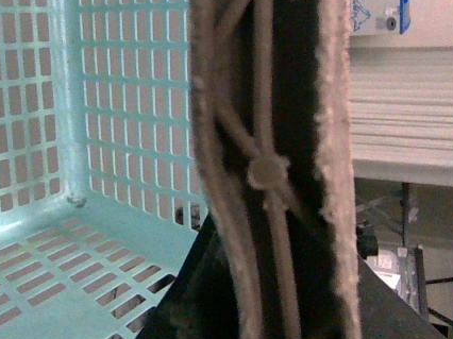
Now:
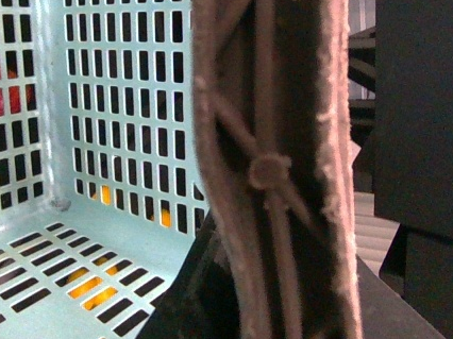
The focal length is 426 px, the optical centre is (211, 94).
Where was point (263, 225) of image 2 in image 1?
on the gripper
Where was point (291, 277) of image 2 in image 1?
on the gripper
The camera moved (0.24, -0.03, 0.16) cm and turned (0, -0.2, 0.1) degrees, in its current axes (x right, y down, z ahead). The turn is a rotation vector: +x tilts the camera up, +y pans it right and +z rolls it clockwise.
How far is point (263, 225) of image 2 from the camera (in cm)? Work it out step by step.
Same point in image 1: it moves with the camera, so can't triangulate
Estimated depth ≈ 5.5 cm
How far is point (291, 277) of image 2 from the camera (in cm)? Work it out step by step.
Same point in image 1: it moves with the camera, so can't triangulate
Estimated depth ≈ 5.3 cm
